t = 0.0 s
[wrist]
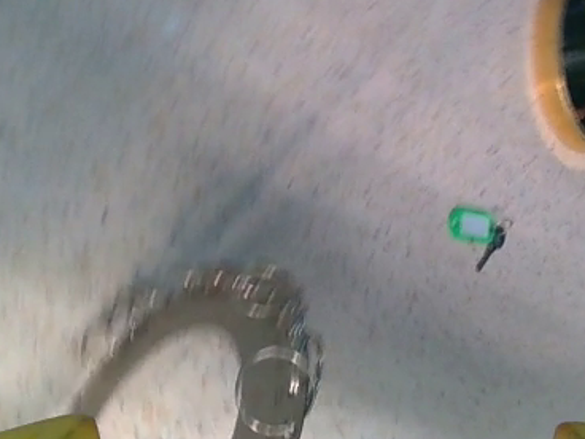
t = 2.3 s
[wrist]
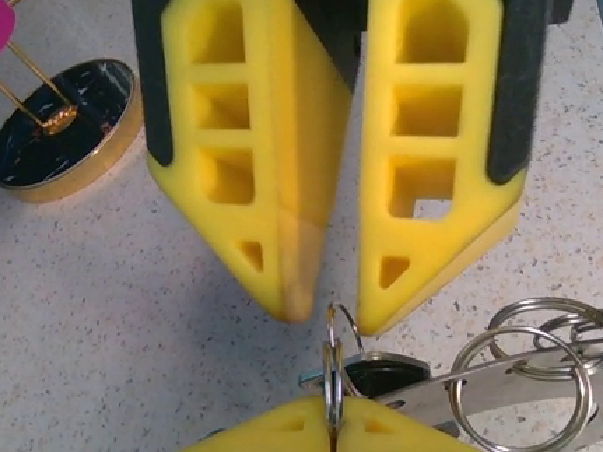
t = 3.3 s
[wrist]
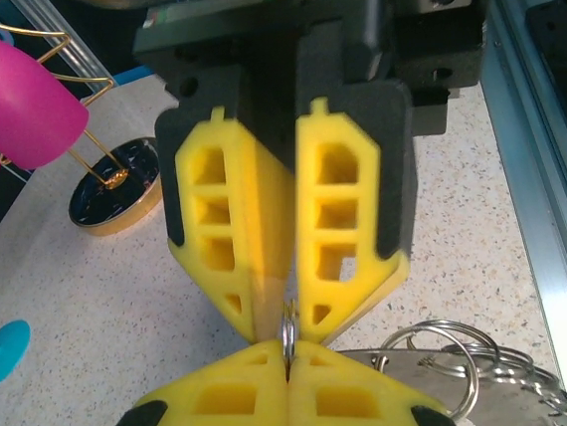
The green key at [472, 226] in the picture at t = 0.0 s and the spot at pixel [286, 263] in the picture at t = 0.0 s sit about 6 in from each other.
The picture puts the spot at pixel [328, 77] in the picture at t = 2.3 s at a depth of 5 in.
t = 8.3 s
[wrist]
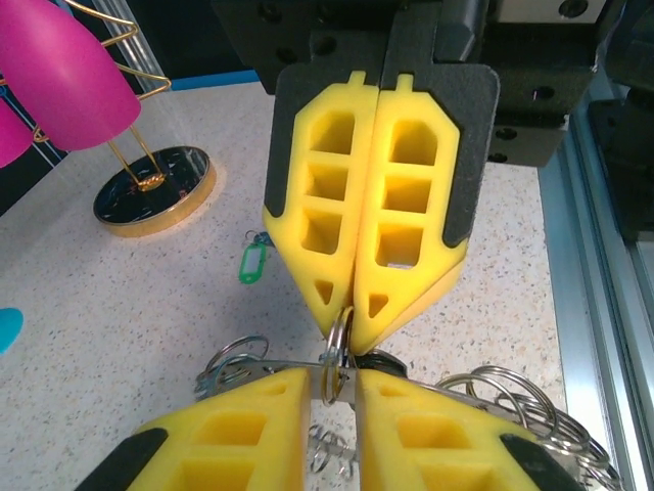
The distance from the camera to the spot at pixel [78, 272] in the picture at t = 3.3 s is 18 in.
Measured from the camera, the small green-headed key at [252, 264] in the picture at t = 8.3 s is 15 in away.
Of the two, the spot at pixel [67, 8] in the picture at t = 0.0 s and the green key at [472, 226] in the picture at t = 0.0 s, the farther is the green key at [472, 226] in the picture at t = 0.0 s.
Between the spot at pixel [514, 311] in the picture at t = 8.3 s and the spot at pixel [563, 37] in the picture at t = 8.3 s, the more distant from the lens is the spot at pixel [514, 311] in the picture at t = 8.3 s.
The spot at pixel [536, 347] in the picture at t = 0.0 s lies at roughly 19 in from the camera.
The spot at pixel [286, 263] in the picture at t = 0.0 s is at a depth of 13 in.
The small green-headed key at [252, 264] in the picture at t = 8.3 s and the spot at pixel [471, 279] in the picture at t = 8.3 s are 8 in apart.
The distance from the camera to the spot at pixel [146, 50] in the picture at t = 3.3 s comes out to 4 in.
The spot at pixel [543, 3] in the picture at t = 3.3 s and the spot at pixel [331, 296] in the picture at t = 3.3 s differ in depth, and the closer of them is the spot at pixel [331, 296] in the picture at t = 3.3 s.
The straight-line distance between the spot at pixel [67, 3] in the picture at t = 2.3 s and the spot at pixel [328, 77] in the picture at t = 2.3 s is 27 in.
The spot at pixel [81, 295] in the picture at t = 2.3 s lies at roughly 16 in from the camera.
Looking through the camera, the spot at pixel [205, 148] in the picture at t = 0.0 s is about 12 in away.
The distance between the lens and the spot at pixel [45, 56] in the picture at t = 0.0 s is 10 in.
